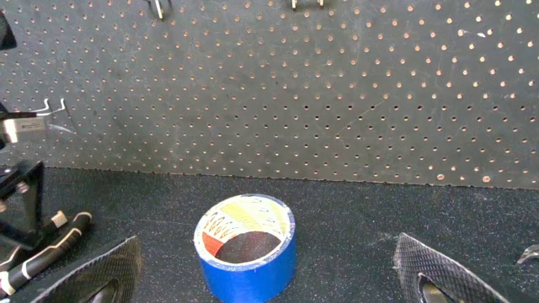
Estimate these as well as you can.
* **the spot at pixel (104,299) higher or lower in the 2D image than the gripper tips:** lower
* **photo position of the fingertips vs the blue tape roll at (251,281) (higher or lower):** higher
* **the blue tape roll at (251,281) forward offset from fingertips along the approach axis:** 3 inches
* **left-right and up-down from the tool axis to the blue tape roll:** 1 inch left; 5 inches down
